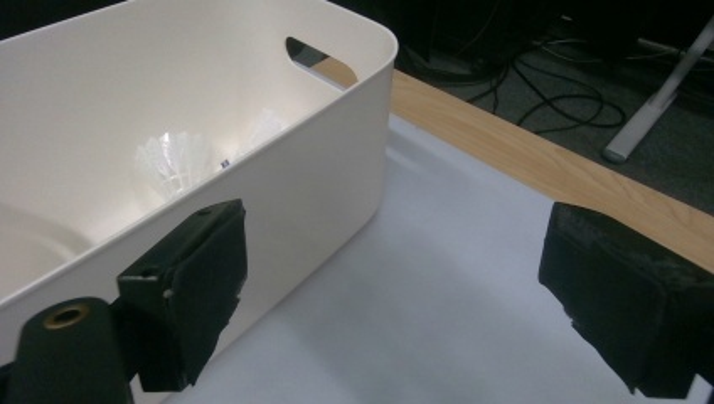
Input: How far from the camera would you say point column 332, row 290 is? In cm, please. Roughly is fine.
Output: From the lens, point column 332, row 290 is about 27 cm away.
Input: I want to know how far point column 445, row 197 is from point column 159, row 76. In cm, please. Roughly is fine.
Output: The segment joining point column 445, row 197 and point column 159, row 76 has a length of 25 cm.
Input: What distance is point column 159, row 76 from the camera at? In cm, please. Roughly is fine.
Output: Seen from the camera, point column 159, row 76 lies at a depth of 28 cm.
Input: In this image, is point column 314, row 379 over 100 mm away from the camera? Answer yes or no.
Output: Yes.
